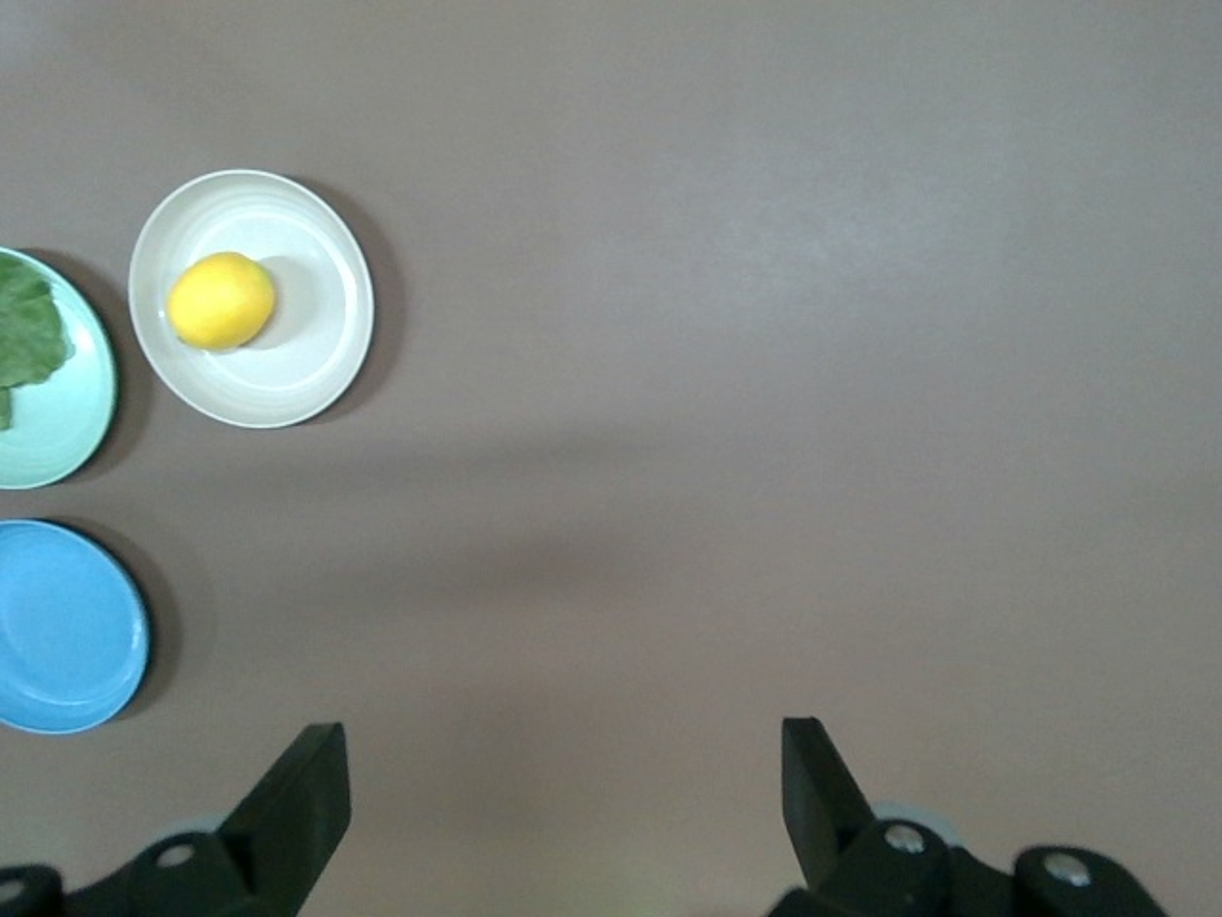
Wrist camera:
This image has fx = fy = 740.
What's the actual width across the lemon (meters)?
Answer: 0.077 metres
Give me the depth of the lettuce. Report lengths in meters.
Answer: 0.600 metres
